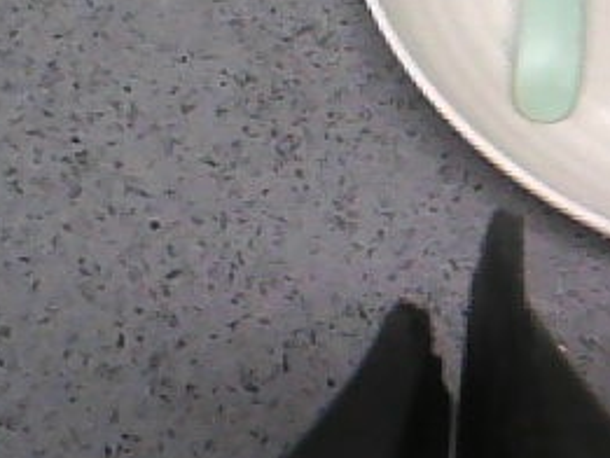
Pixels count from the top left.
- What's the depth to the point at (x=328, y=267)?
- about 276 millimetres
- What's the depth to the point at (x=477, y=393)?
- about 115 millimetres
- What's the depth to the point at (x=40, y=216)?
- about 288 millimetres
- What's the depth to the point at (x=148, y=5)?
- about 308 millimetres
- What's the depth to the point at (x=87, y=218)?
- about 287 millimetres
